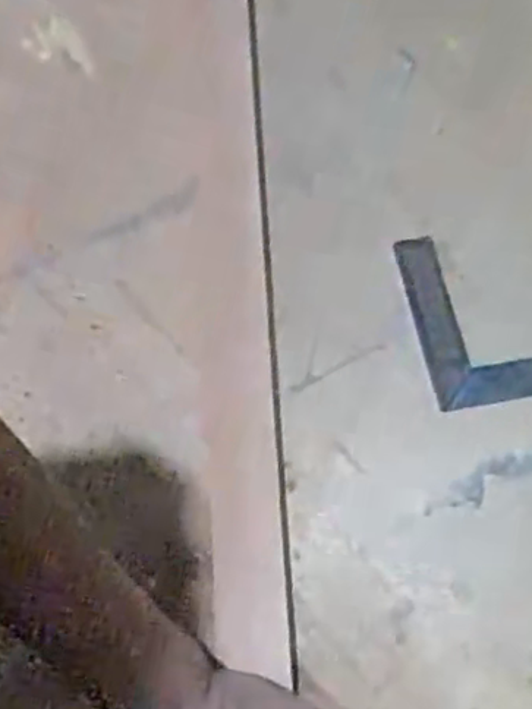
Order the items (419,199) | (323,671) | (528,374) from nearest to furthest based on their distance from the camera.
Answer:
(323,671) < (528,374) < (419,199)

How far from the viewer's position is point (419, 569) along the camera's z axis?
566mm

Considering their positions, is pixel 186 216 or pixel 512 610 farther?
pixel 186 216

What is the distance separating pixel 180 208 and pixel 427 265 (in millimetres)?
174

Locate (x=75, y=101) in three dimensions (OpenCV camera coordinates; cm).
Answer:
(-13.9, -18.5, 72.1)

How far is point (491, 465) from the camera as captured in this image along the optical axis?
59.1 cm

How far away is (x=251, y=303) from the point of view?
24.44 inches

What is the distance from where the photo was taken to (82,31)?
0.753 meters

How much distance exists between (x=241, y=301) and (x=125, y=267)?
87 mm

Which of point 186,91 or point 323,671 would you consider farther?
point 186,91

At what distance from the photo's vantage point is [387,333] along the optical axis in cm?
63.3

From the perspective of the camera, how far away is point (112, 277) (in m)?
0.653

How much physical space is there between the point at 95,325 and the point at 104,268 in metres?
0.042

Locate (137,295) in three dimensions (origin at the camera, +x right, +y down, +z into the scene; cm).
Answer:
(-8.6, -3.9, 64.6)

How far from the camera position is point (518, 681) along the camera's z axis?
0.530 m

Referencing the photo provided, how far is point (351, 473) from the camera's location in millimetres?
590

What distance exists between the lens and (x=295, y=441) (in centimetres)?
59.8

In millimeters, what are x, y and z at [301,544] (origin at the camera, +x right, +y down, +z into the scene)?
(22, 118, 578)

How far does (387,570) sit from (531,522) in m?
0.095

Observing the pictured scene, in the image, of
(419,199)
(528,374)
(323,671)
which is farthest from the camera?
(419,199)

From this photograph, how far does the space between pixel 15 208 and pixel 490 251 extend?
340mm

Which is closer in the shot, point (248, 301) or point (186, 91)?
point (248, 301)

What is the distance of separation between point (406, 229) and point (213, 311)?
0.497ft
